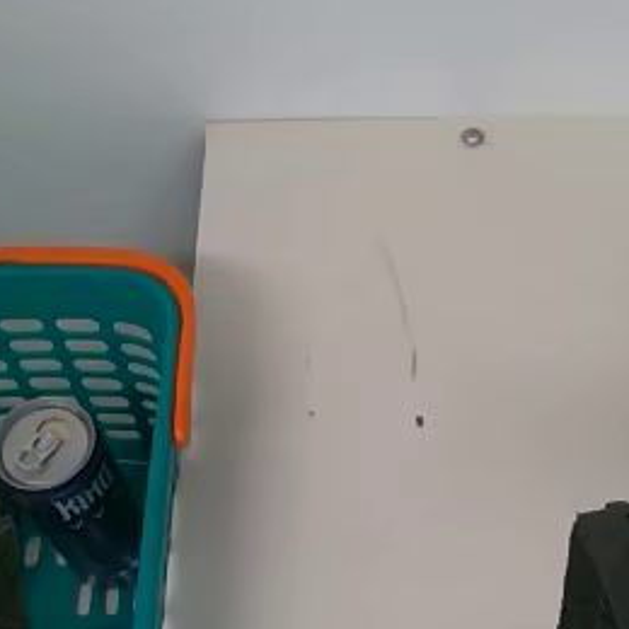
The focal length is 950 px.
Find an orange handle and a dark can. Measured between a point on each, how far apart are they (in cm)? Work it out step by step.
Orange handle: pixel (52, 255), depth ≈ 50.6 cm
Dark can: pixel (56, 465), depth ≈ 48.6 cm
Difference across the image ≈ 11.3 cm
Depth difference = 50.6 − 48.6 = 2.0 cm
Straight-line distance = √(difference across the image² + depth difference²) = √(11.3² + 2.0²) = 11.5 cm
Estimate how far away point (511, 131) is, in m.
0.60
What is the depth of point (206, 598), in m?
0.46
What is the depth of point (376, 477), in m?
0.49
